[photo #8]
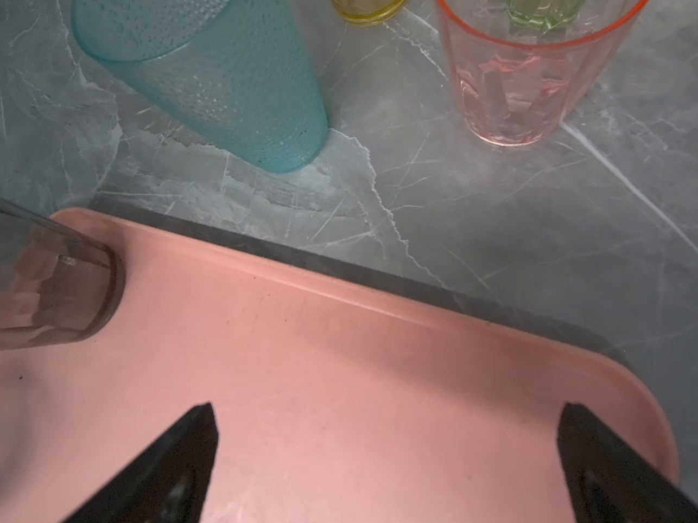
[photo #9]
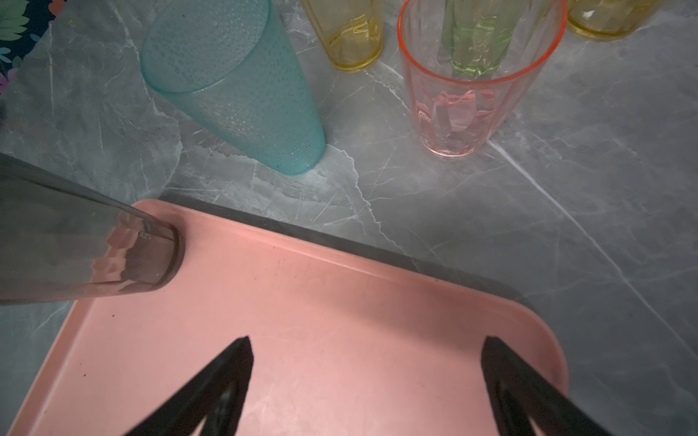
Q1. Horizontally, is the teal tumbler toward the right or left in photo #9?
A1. left

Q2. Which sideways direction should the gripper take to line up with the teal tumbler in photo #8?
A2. left

